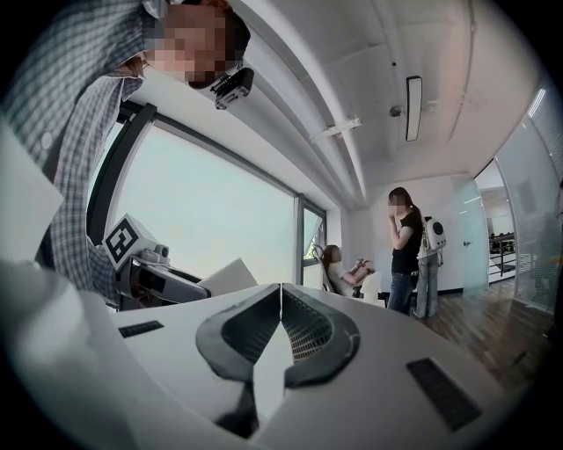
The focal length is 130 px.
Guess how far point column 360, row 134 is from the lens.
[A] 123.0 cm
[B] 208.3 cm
B
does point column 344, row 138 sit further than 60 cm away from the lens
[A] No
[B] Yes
B
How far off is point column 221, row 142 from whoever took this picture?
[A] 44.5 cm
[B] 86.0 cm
B
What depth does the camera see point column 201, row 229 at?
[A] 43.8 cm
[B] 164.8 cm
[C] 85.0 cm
C
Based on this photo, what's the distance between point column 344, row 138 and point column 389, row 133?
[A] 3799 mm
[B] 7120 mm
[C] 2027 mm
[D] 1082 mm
C
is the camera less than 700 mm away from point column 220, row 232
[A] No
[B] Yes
A
